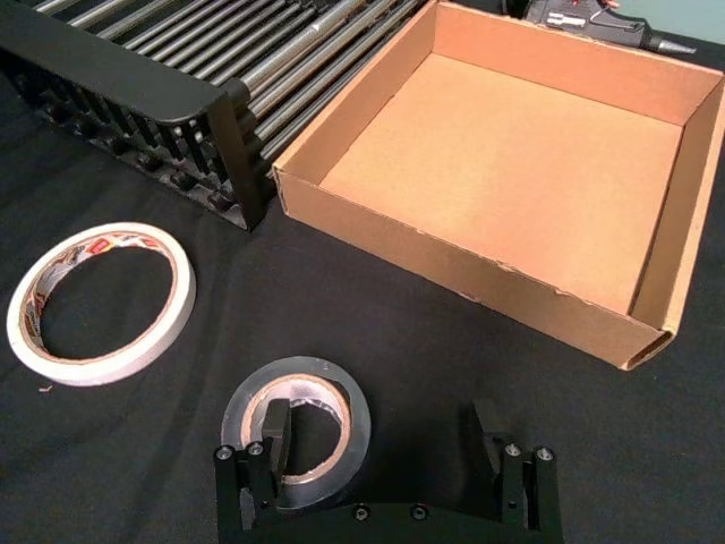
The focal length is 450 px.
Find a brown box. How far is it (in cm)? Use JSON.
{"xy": [527, 164], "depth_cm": 28.2}
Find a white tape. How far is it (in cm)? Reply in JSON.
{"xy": [111, 367], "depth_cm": 20.8}
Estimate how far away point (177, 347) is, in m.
0.22
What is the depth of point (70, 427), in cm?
20.2
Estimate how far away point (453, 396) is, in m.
0.20
